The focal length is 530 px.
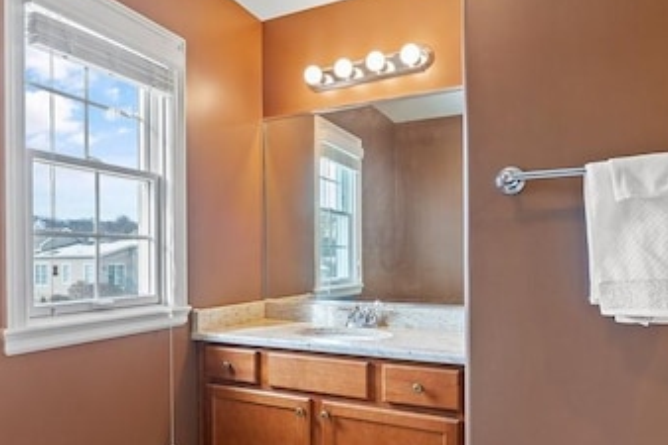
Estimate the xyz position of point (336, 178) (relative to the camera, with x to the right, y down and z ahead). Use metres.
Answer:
(0.00, -0.20, 2.60)

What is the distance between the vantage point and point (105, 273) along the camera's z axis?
1807 millimetres

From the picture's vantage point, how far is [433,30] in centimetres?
244

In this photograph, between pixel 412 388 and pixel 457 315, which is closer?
pixel 412 388

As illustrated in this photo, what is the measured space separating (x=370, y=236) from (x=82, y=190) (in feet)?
4.28

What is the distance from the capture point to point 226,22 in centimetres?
249

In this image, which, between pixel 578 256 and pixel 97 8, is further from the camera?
pixel 97 8

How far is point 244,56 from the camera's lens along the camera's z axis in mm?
2612

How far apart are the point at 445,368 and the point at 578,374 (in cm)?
45

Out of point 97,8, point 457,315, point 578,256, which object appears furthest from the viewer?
point 457,315

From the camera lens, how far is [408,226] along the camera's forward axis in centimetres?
244

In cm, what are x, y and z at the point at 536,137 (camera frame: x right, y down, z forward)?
(51, -21, 143)

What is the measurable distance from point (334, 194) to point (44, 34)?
1.42 metres

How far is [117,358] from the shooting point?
175 centimetres

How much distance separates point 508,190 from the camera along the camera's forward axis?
4.67 ft

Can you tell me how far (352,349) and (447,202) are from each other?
2.75ft

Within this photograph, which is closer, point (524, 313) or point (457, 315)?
point (524, 313)

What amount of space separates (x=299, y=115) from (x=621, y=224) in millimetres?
1716

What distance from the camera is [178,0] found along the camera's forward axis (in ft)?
7.13

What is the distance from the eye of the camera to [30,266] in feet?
4.81

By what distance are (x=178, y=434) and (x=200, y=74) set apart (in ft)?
4.97

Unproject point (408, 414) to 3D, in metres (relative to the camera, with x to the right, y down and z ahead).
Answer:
(0.24, 0.65, 1.76)

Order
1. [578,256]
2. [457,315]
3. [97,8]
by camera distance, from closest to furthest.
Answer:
[578,256]
[97,8]
[457,315]
